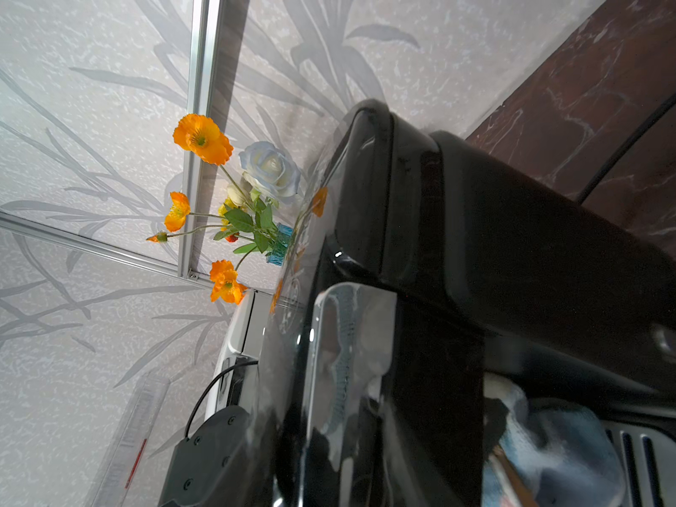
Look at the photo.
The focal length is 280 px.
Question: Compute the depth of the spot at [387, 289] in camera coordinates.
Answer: 4.0 inches.

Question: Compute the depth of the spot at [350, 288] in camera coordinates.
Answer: 3.7 inches.

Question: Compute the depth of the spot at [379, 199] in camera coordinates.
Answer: 4.5 inches.

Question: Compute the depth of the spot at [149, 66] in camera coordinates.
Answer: 17.1 inches.

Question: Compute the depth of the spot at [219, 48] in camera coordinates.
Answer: 16.0 inches.

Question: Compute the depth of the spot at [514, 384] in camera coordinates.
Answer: 7.5 inches.

